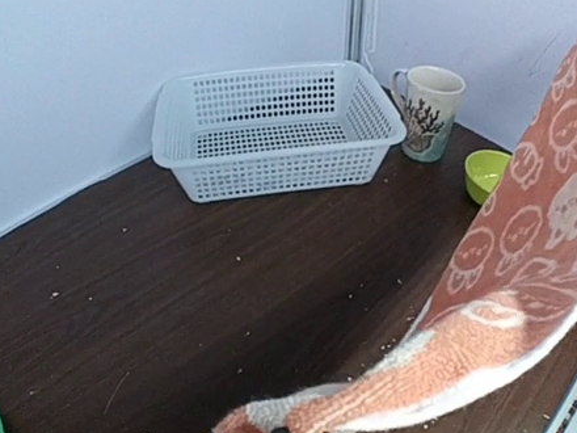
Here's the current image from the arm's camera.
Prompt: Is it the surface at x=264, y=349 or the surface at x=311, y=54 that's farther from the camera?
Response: The surface at x=311, y=54.

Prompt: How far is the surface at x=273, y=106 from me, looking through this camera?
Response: 775 mm.

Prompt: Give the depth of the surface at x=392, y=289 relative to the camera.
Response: 524 mm.

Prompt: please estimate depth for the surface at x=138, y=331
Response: 485 mm.

